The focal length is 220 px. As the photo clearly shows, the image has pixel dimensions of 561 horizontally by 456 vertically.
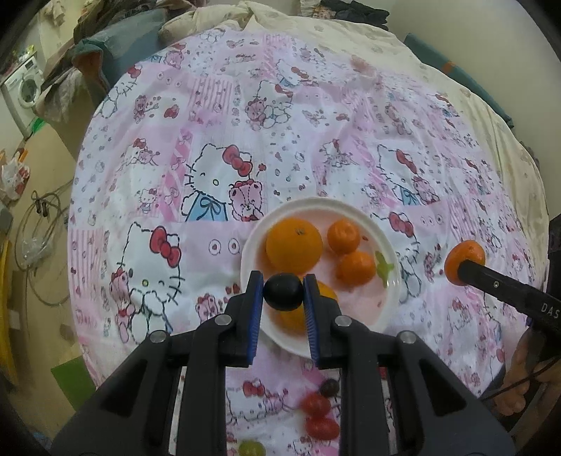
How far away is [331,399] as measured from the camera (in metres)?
0.185

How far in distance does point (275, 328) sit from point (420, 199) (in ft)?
1.064

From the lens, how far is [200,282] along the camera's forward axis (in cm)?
22.0

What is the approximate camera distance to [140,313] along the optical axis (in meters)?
0.177

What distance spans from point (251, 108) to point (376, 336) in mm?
401

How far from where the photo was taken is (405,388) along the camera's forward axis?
0.044m

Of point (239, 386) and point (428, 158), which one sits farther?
point (428, 158)

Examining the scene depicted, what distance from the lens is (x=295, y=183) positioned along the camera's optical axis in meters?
0.295

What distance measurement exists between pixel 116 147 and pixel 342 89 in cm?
47.2

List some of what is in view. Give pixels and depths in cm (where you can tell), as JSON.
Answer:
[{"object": "pink Hello Kitty cloth", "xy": [217, 168], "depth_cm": 28.4}, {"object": "washing machine", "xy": [21, 94]}, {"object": "green grape", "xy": [251, 448]}, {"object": "dark grape", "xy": [283, 292], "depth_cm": 10.9}, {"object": "white plate", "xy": [372, 300], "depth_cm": 24.5}]

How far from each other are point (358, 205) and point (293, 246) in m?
0.141

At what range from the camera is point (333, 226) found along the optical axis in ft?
0.868

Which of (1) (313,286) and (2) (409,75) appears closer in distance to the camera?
(1) (313,286)

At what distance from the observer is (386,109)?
39.8 cm

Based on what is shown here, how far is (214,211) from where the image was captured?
0.836ft

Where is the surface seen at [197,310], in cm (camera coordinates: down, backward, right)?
(9.1, -20.5, -8.9)

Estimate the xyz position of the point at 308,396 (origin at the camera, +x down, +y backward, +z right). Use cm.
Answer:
(18.9, -18.3, 2.9)

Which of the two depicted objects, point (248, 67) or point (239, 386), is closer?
point (239, 386)
